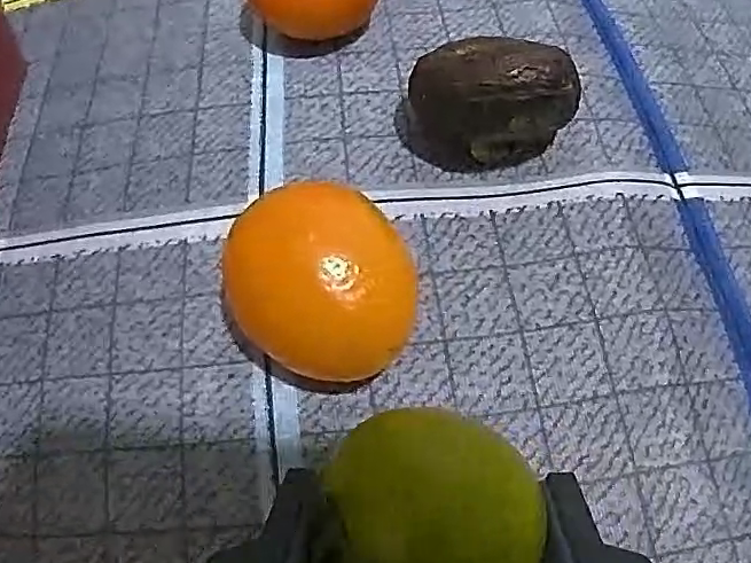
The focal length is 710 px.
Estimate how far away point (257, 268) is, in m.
0.120
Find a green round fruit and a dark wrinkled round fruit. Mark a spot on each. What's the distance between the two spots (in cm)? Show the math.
Green round fruit: at (439, 505), depth ≈ 9.9 cm
Dark wrinkled round fruit: at (491, 101), depth ≈ 14.8 cm
Difference in the image plane ≈ 7.4 cm
Depth difference = 14.8 − 9.9 = 4.9 cm
Total distance = √(difference in the image plane² + depth difference²) = √(7.4² + 4.9²) = 8.9 cm
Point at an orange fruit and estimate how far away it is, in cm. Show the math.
Pixel: (319, 282)
Opposite edges: (238, 216), (404, 345)
Apparent span = √((404 − 238)² + (345 − 216)²) = 210 px
True span ≈ 3.8 cm
Distance = focal length × true span ÷ apparent span = 710 × 3.8 ÷ 210 = 12.8 cm
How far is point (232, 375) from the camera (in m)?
0.140
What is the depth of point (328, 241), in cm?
12.0
